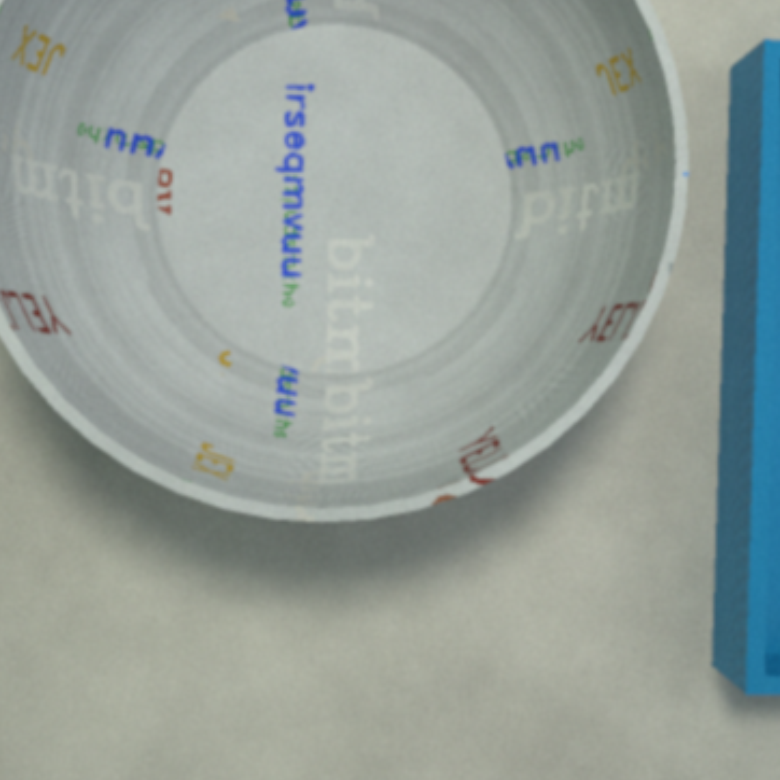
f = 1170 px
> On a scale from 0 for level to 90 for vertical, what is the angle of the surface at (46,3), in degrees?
About 81°
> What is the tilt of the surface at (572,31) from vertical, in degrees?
About 21°
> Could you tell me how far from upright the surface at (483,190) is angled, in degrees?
About 90°
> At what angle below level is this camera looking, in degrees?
About 88°
